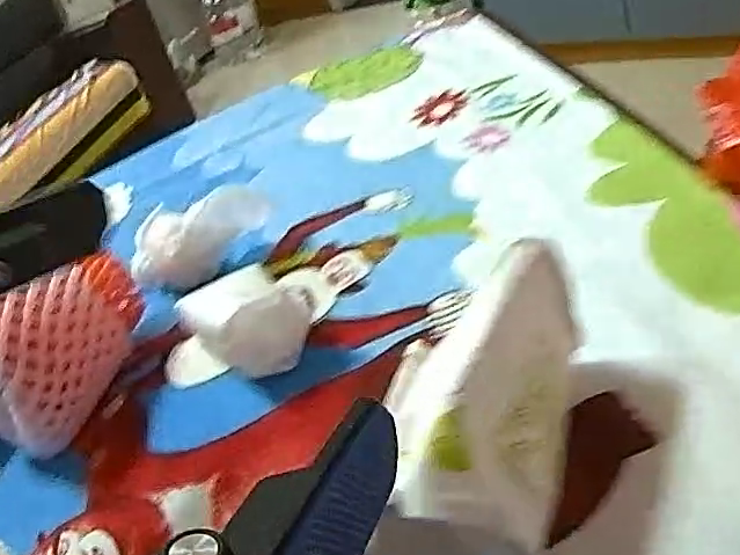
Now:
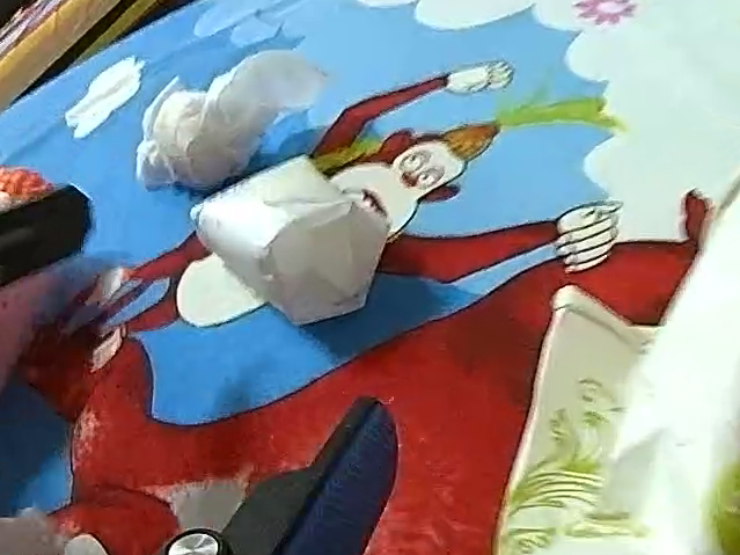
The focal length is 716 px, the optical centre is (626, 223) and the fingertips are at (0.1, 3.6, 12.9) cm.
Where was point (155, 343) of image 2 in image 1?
[150, 399]
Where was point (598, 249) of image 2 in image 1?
[452, 322]
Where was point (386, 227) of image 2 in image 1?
[312, 313]
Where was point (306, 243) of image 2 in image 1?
[252, 321]
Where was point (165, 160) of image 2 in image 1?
[154, 267]
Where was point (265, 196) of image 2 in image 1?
[227, 290]
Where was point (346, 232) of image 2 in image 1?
[281, 313]
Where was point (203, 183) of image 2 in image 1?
[183, 285]
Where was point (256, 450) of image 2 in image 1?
[222, 469]
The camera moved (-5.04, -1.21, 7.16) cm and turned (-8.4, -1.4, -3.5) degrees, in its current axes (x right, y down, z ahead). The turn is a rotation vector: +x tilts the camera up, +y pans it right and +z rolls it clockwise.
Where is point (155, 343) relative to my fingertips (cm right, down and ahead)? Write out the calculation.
Match in image 1: (150, 399)
Lens distortion: too large to triangulate
Depth ≈ 18.5 cm
Right of the camera ≈ -14.6 cm
Down from the camera ≈ 3.7 cm
Offset = (right, down, depth) − fingertips = (-14.6, 3.7, 18.5) − (0.1, 3.6, 12.9) = (-14.7, 0.1, 5.6) cm
Between the fingers? no
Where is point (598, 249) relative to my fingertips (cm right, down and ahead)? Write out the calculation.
Match in image 1: (452, 322)
Lens distortion: small
Without the rotation = (452, 322) rotated by (8.4, 1.4, 3.5) degrees = (469, 206)
Parallax in x = 469 − 598 = -129 px
Pixels from centre = 469 − 626 = -157 px
Depth = (focal length × move right − pixels from centre × move ahead) ÷ parallax = (716 × (-5.04) − (-157) × 7.16) ÷ (-129) = (-3608.64 − (-1124.12)) ÷ (-129) = -2484.52 ÷ (-129) = 19.3 cm
Right of the camera = (x − centre x) × depth ÷ focal length = (598 − 626) × 19.3 ÷ 716 = -0.8 cm
Down from the camera = (y − centre y) × depth ÷ focal length = (249 − 223) × 19.3 ÷ 716 = 0.7 cm
Offset = (right, down, depth) − fingertips = (-0.8, 0.7, 19.3) − (0.1, 3.6, 12.9) = (-0.9, -2.9, 6.4) cm
Between the fingers? no
